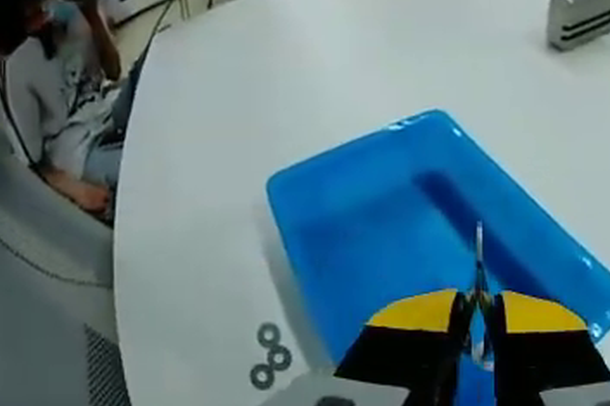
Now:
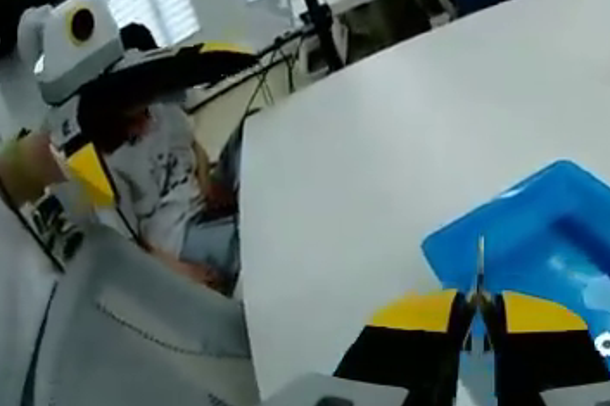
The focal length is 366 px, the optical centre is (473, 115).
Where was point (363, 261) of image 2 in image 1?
[226, 192]
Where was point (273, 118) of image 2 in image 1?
[184, 34]
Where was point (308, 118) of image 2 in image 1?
[212, 37]
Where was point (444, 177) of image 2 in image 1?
[324, 112]
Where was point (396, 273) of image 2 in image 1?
[254, 209]
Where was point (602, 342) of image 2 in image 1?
hidden
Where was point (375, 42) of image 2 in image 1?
out of view
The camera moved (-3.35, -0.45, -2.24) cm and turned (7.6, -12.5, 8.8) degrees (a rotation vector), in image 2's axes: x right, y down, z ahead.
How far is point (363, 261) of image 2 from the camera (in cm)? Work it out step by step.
Same point in image 1: (226, 192)
Lens distortion: too large to triangulate
Depth by eye ~ 28.0 cm
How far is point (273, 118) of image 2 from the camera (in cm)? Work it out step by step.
Same point in image 1: (184, 34)
Lens distortion: too large to triangulate
Depth by eye ~ 60.6 cm
